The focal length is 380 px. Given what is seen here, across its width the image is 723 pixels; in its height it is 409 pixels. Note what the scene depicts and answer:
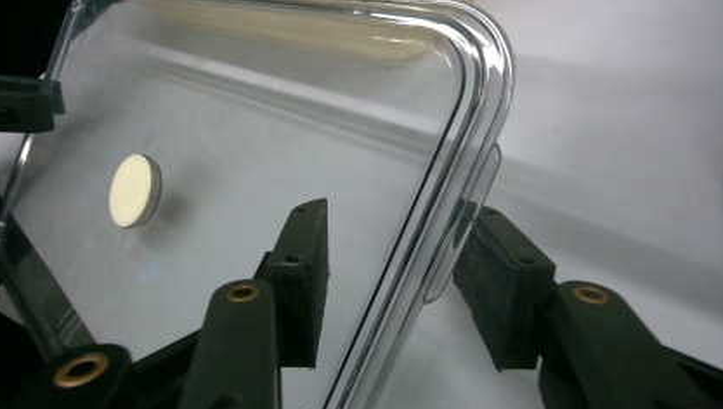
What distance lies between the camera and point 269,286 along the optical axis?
0.072 m

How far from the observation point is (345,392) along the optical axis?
0.119m

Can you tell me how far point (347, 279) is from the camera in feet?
0.450

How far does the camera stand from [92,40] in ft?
1.138

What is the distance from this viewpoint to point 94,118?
0.890 feet

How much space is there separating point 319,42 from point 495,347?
179 mm

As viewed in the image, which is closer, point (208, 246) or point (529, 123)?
point (529, 123)

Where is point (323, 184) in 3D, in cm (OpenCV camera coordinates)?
(-1.6, -0.9, 16.2)

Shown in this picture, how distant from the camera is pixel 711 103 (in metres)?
0.119

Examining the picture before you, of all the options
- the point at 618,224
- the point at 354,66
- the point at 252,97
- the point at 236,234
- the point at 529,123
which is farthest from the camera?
the point at 252,97

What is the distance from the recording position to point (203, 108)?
0.735 ft

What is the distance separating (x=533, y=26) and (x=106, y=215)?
23.8 cm

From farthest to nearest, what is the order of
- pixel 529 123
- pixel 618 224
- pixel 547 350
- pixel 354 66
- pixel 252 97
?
pixel 252 97
pixel 354 66
pixel 529 123
pixel 618 224
pixel 547 350

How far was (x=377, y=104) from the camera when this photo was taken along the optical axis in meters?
0.172

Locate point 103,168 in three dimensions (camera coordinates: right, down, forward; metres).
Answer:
(-0.163, -0.023, 0.236)

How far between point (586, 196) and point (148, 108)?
0.845ft

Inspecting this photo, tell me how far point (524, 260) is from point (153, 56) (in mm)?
308

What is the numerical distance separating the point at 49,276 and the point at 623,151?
27.6 cm

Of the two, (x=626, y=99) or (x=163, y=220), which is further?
(x=163, y=220)

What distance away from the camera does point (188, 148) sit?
21.2 cm

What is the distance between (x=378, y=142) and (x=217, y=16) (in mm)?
162

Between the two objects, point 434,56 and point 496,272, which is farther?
point 434,56

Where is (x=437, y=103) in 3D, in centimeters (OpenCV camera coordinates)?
(3.2, -4.3, 15.9)
